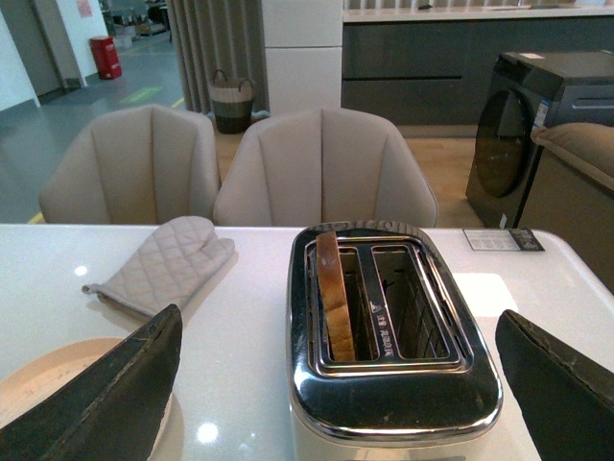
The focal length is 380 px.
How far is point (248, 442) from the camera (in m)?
0.42
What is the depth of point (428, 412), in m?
0.24
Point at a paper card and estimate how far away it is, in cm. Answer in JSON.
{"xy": [504, 239], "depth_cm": 72.8}
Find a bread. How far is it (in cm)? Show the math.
Location: (333, 293)
Edge pixels: (321, 299), (345, 295)
Apparent size = sqrt((345 - 321)^2 + (299 - 295)^2) = 24 px
Real size: about 1.9 cm
Distance from the camera = focal length * real size / apparent size = 380 * 1.9 / 24 = 30.1 cm
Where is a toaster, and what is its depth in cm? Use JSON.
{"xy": [392, 383], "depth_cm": 26.1}
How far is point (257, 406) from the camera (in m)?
0.45
